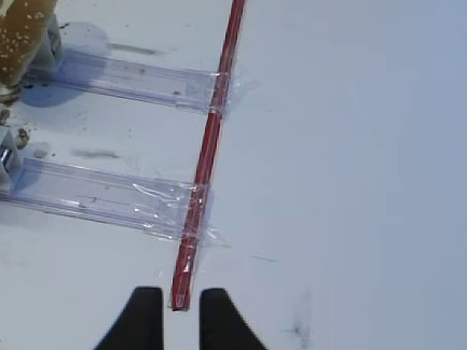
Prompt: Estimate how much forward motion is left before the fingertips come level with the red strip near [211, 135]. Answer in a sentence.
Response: It's 26.2 cm.

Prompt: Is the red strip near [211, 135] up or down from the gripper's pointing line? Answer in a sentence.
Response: It's down.

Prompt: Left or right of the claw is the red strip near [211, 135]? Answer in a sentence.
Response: Pretty sure it's right.

